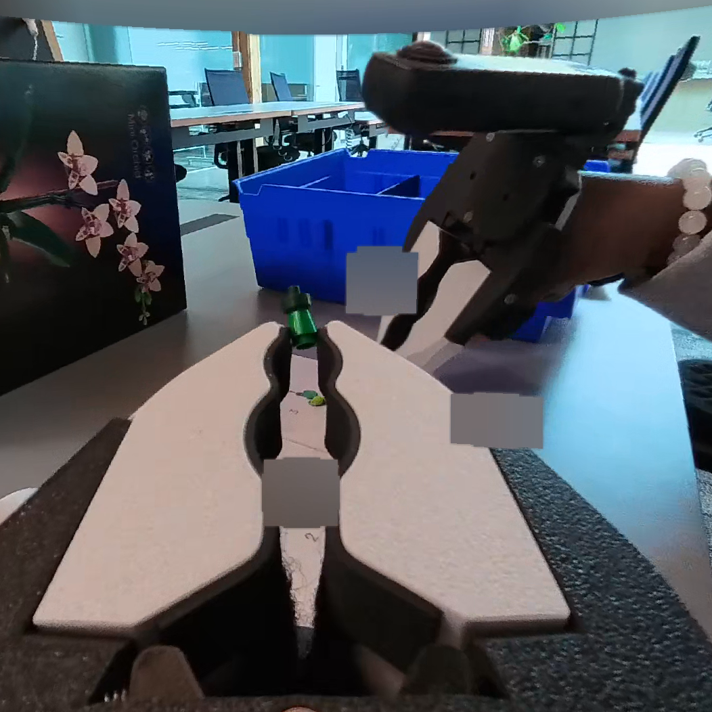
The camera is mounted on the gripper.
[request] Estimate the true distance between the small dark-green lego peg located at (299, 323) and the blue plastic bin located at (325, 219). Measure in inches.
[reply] About 13.4 in, straight-line.
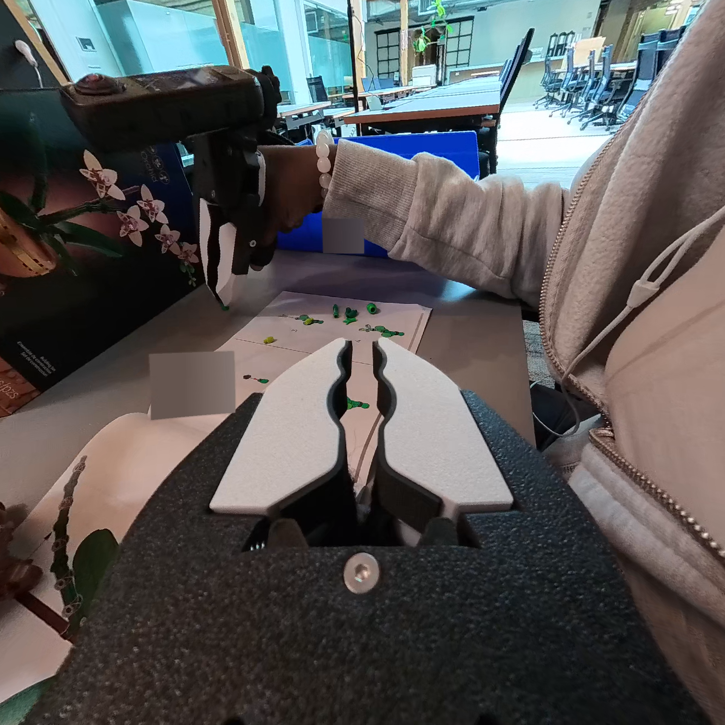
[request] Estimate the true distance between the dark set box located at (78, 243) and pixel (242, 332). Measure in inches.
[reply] About 5.9 in, straight-line.
